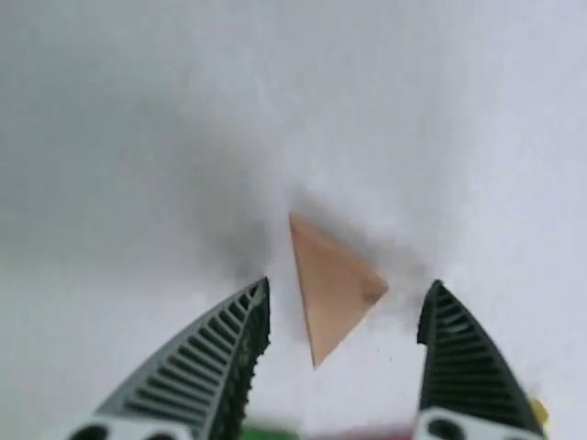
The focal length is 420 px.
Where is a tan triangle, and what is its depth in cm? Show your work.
Pixel: (335, 285)
Edges: (301, 291), (380, 277)
Size in pixels = sqrt((380 - 301)^2 + (291 - 277)^2) = 80 px
Actual size: about 2.5 cm
Depth = focal length * actual size / size in pixels = 420 * 2.5 / 80 = 13.1 cm
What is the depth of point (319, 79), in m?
0.11
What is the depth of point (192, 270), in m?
0.13
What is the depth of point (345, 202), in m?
0.12
